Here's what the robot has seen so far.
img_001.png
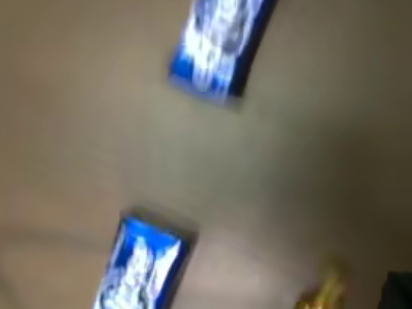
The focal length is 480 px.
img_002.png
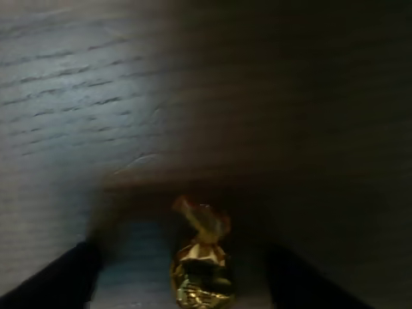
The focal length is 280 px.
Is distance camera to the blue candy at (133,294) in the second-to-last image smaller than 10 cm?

no

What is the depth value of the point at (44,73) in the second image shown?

approx. 7.8 cm

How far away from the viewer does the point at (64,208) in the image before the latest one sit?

approx. 27.6 cm

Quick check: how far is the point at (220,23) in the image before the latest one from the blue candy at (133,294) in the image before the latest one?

approx. 14.4 cm

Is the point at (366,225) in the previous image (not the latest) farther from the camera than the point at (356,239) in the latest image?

yes

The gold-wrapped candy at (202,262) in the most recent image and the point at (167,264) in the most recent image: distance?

approx. 2.0 cm

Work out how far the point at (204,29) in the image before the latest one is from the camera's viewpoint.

approx. 23.4 cm

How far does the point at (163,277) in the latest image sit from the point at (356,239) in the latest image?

approx. 7.1 cm

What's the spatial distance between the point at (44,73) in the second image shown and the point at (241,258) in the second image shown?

approx. 8.8 cm

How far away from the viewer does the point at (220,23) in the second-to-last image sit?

approx. 23.2 cm

